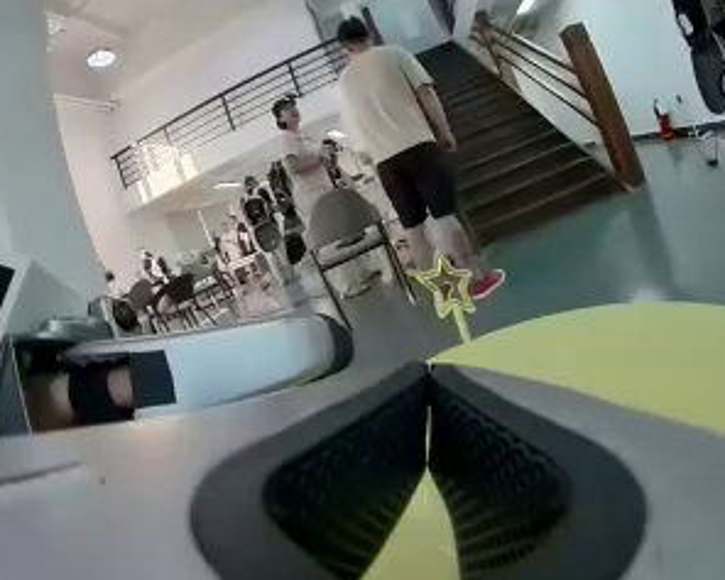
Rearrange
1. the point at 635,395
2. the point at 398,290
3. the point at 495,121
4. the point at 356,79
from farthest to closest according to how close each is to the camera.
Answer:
the point at 495,121 → the point at 398,290 → the point at 356,79 → the point at 635,395

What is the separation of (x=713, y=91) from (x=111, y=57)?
9149 millimetres

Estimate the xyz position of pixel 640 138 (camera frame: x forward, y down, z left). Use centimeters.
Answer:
(318.1, -157.5, -314.9)

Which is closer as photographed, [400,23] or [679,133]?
[679,133]

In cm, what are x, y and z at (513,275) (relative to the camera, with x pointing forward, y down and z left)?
(188.2, -5.4, -79.7)

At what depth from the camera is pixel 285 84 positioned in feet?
20.039

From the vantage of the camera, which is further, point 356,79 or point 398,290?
point 398,290

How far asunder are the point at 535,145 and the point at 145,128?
7.624 meters

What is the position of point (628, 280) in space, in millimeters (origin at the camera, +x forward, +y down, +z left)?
(1238, 14, -1029)

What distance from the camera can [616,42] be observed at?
9.093 feet

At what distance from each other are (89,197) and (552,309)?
817.1 cm

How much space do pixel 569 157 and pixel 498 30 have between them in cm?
183.5

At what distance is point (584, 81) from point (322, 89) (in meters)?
5.179

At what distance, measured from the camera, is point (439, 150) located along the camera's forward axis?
1730mm

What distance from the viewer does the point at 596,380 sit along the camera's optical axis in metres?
0.353

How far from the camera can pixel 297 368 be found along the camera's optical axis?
0.494 ft

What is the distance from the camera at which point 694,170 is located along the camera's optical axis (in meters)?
1.726

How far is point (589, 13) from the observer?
2904 mm

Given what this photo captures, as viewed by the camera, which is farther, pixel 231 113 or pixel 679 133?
pixel 231 113

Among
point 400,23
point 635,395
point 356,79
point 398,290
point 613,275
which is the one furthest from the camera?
point 400,23

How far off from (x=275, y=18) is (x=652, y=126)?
664.6cm

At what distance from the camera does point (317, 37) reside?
5.764m

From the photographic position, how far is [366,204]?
204.8 centimetres
